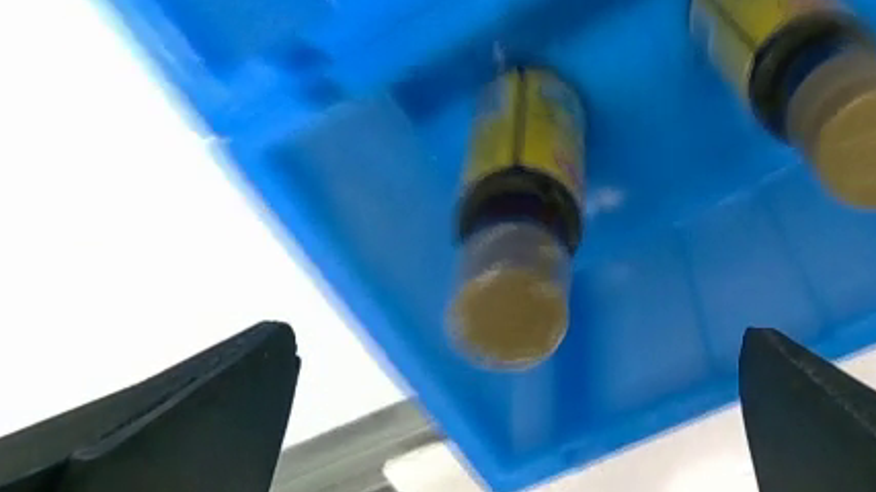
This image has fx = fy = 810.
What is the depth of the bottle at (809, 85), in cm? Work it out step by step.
Real size ≈ 3.4 cm
Edges: (766, 128), (867, 29)
Apparent size = √((867 - 766)² + (128 - 29)²) = 141 px
Distance from the camera = focal length · real size / apparent size = 810 · 3.4 / 141 = 19.5 cm
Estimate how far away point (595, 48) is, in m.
0.31
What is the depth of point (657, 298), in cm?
31.0
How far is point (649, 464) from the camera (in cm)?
41.2
